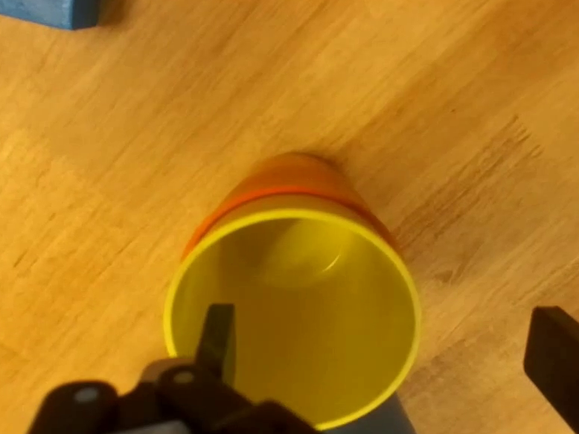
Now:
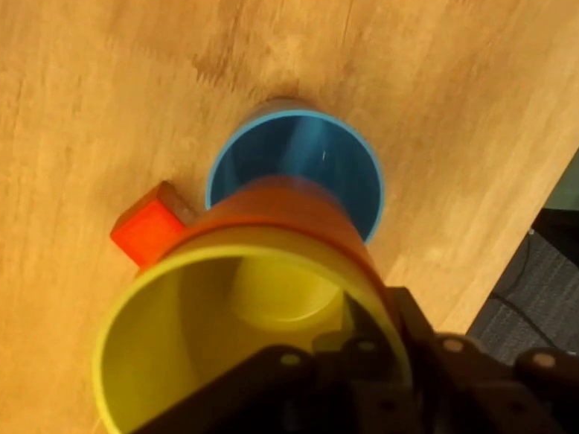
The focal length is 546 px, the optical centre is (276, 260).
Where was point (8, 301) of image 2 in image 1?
[2, 407]
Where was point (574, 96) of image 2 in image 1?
out of view
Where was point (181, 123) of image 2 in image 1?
hidden
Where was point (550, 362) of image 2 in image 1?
on the gripper
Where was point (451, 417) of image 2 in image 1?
on the gripper
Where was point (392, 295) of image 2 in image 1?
on the gripper
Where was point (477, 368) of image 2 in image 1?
on the gripper
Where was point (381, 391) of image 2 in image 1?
on the gripper
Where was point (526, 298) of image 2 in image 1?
out of view
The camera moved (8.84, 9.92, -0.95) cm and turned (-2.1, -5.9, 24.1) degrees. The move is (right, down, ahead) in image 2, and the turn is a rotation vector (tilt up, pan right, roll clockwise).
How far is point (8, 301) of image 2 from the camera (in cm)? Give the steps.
In image 1: (2, 407)
Lens distortion: small
Corrected for the turn = (2, 407) rotated by (2.1, 5.9, -24.1) degrees = (145, 464)
Shift in y = 464 - 301 = 163 px
Pixels from centre = 464 - 260 = 204 px
Depth = (focal length × move down - pixels from centre × move ahead) / shift = (546 × 9.92 - 204 × (-0.95)) / 163 = (5416.32 - (-193.8)) / 163 = 5610.12 / 163 = 34.4 cm
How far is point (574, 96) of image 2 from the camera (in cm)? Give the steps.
In image 1: out of view, so can't triangulate
Depth ≈ 30.3 cm
